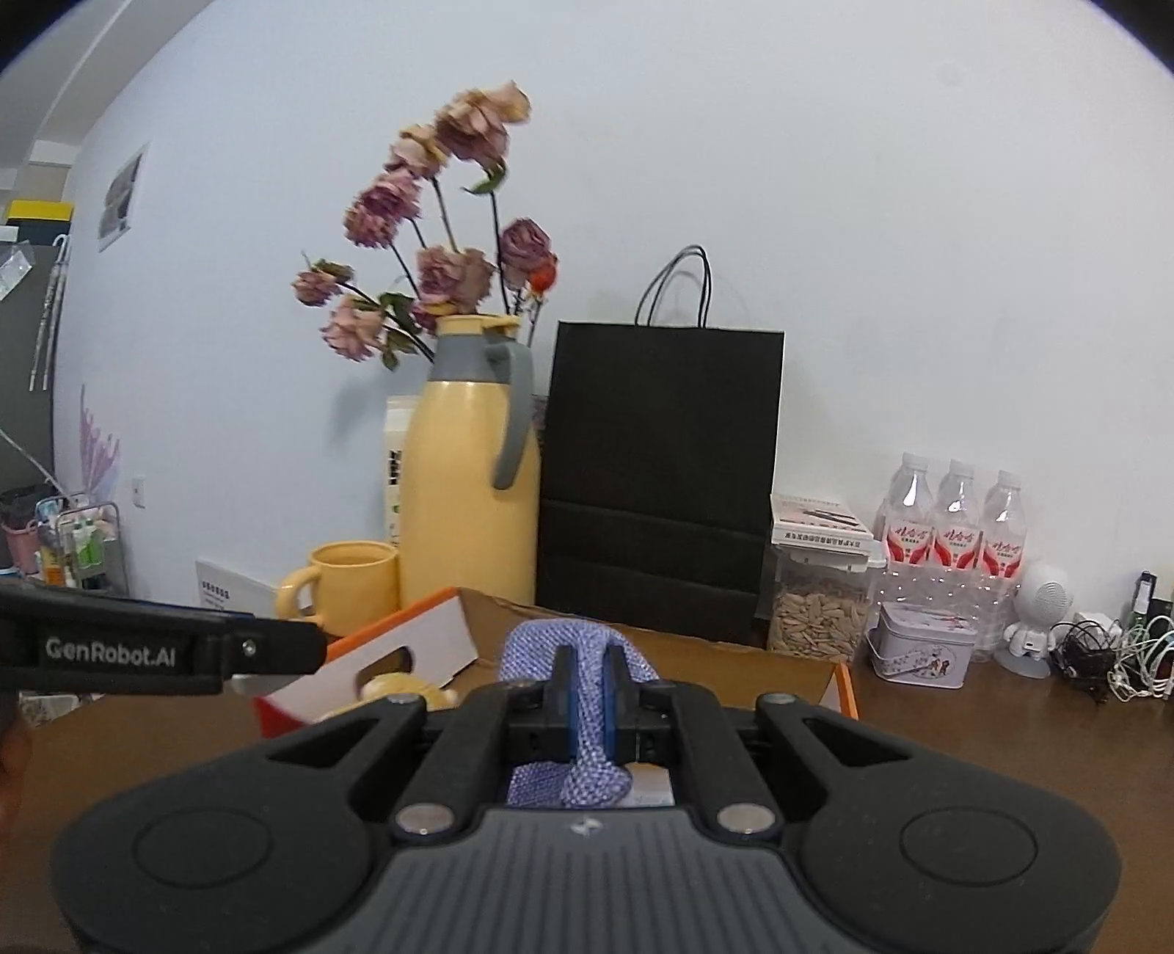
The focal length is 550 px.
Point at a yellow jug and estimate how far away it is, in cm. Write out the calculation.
Location: (470, 448)
Endpoints: (467, 586), (473, 315)
Size in the image = sqrt((473 - 467)^2 + (586 - 315)^2) = 271 px
Actual size ≈ 24.7 cm
Depth = focal length * actual size / size in the image = 550 * 24.7 / 271 = 50.1 cm
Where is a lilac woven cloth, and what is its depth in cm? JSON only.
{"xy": [588, 637], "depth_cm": 14.6}
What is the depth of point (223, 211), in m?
0.882
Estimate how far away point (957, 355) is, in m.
0.511
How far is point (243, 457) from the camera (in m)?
0.955
